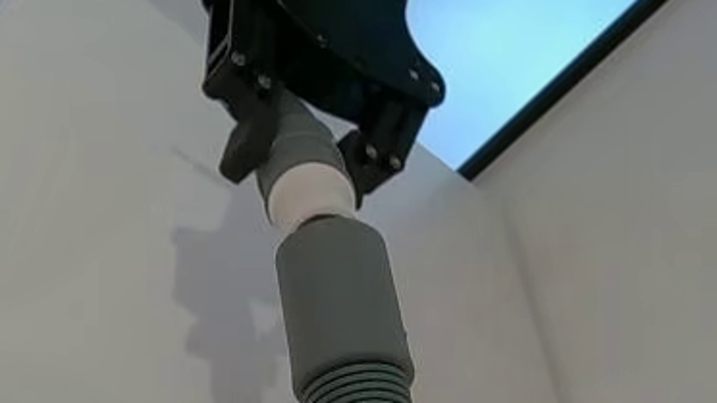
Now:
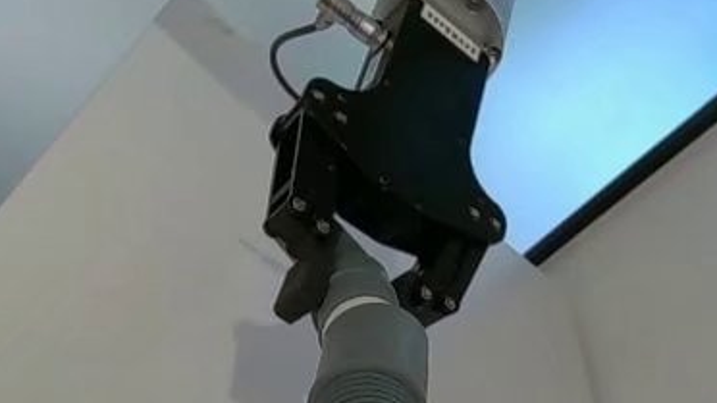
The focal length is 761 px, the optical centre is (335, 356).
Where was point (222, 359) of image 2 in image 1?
[162, 264]
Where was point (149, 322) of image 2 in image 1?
[83, 228]
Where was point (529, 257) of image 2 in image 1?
[461, 172]
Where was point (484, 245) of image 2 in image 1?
[425, 109]
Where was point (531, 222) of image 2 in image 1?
[462, 141]
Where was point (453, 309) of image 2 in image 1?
[399, 168]
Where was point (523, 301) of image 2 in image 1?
[459, 214]
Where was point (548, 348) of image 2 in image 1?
[486, 257]
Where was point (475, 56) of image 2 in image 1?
out of view
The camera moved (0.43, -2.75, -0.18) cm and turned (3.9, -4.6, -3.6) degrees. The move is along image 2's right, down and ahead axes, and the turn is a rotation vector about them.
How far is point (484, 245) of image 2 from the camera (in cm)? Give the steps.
Match in image 1: (425, 109)
Lens distortion: small
With the camera's turn undone = (425, 109) rotated by (-3.9, 4.6, 3.6) degrees = (499, 170)
Disparity in y = 170 - 245 = -75 px
Pixels from centre = 170 - 356 = -186 px
Depth = (focal length * move down - pixels from centre * move ahead) / disparity = (761 * (-2.75) - (-186) * (-0.18)) / (-75) = (-2092.75 - 33.48) / (-75) = -2126.23 / (-75) = 28.3 cm
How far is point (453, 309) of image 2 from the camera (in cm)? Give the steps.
Match in image 1: (399, 168)
Lens distortion: small
With the camera's turn undone = (399, 168) rotated by (-3.9, 4.6, 3.6) degrees = (470, 227)
Disparity in y = 227 - 309 = -82 px
Pixels from centre = 227 - 356 = -129 px
Depth = (focal length * move down - pixels from centre * move ahead) / disparity = (761 * (-2.75) - (-129) * (-0.18)) / (-82) = (-2092.75 - 23.22) / (-82) = -2115.97 / (-82) = 25.8 cm
